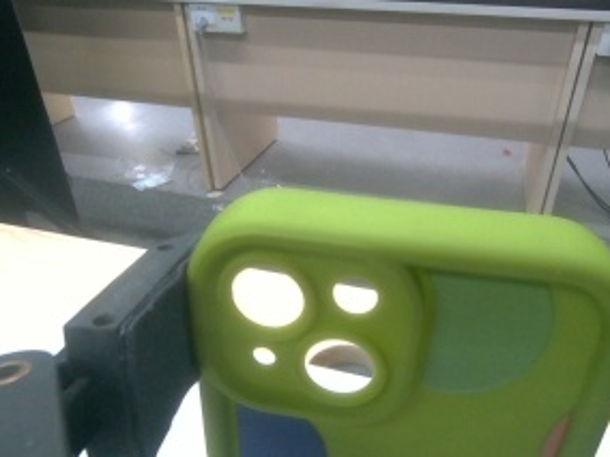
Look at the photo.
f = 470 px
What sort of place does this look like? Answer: An indoor room with desks
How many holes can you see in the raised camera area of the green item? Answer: There are four holes.
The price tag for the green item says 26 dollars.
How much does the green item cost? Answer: 26 dollars
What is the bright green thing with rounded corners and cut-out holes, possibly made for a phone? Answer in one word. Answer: Case
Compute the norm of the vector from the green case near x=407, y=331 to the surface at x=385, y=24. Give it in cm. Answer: 140.5cm
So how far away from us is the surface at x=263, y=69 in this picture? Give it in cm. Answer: 153.4cm
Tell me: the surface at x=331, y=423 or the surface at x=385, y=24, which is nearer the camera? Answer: The surface at x=331, y=423
